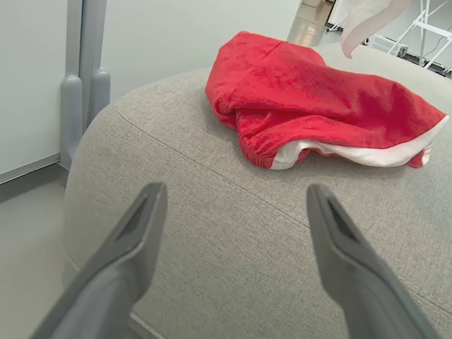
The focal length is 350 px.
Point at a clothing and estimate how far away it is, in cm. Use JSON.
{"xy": [300, 108], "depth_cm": 31.3}
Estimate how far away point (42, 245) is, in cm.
58.4
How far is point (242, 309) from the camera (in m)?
0.314
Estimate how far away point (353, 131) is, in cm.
31.6
